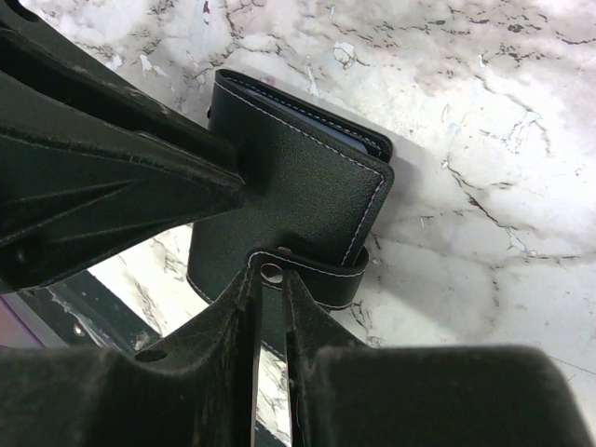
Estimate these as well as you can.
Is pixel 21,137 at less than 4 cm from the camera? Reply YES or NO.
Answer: NO
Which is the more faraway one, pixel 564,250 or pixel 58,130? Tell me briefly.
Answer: Farther: pixel 564,250
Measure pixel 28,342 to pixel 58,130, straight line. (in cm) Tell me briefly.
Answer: 44.6 cm or so.
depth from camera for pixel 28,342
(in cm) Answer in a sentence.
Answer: Its depth is about 43.7 cm.
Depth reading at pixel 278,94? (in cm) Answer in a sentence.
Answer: I'd estimate 14.8 cm.
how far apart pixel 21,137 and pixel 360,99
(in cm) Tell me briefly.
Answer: roughly 9.8 cm
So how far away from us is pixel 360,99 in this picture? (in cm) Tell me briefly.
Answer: Depth: 13.6 cm.
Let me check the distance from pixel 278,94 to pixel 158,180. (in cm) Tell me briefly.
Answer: approx 5.5 cm
